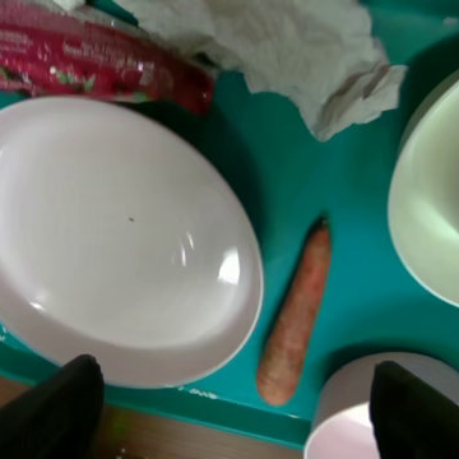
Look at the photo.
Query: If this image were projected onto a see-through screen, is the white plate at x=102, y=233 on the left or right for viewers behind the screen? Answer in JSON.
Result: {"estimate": "right"}
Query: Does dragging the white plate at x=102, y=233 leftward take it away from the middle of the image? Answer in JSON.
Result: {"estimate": "yes"}
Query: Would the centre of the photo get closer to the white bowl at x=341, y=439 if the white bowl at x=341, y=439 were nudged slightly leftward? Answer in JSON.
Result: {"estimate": "yes"}
